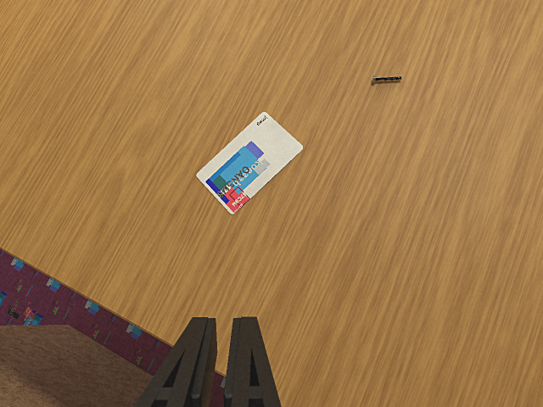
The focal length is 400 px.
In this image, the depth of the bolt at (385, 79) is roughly 14 inches.
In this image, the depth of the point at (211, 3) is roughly 16 inches.
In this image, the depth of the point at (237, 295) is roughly 13 inches.
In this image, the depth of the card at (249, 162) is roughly 14 inches.
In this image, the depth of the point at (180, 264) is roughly 13 inches.
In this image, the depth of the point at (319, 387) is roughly 11 inches.
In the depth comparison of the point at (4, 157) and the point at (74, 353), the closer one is the point at (4, 157).
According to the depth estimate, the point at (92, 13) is 18 inches from the camera.
